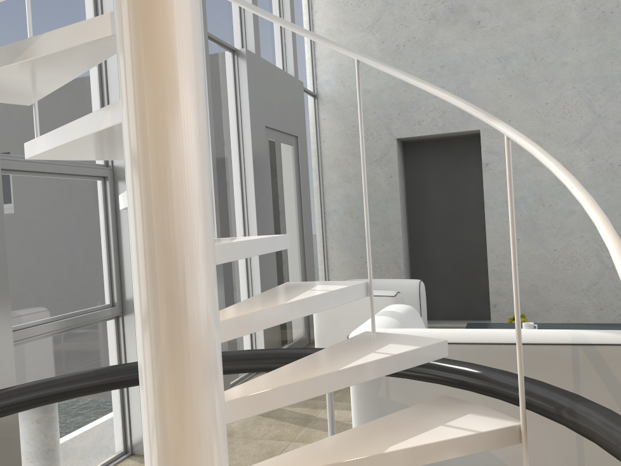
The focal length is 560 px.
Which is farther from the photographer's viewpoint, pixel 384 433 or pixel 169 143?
pixel 384 433

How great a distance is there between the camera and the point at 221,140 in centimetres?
441

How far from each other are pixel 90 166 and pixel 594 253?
484cm

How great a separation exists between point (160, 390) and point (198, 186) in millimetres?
476

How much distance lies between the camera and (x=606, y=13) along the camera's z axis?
551 centimetres

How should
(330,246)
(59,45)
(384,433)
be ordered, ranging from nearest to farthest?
(59,45) < (384,433) < (330,246)

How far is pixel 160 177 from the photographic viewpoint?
50.3 inches

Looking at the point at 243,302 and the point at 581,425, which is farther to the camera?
the point at 243,302

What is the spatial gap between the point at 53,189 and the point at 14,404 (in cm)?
111

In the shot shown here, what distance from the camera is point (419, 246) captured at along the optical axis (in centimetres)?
657

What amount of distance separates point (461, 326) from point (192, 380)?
17.1 ft

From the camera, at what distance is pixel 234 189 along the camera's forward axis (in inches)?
180

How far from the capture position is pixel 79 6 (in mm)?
3013

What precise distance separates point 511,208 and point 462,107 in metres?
0.39

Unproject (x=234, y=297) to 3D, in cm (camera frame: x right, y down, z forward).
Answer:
(-61, 51, 448)

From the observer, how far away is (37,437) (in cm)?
262

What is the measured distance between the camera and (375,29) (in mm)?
6287

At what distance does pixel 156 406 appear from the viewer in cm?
130

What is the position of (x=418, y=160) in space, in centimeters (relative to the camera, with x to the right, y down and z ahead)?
(126, -84, 653)

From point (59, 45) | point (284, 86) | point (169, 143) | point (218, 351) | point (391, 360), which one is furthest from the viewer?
point (284, 86)

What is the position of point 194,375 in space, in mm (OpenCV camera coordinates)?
(-266, 328, 1302)

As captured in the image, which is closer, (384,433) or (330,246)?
(384,433)

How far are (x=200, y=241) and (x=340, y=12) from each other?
18.8 ft
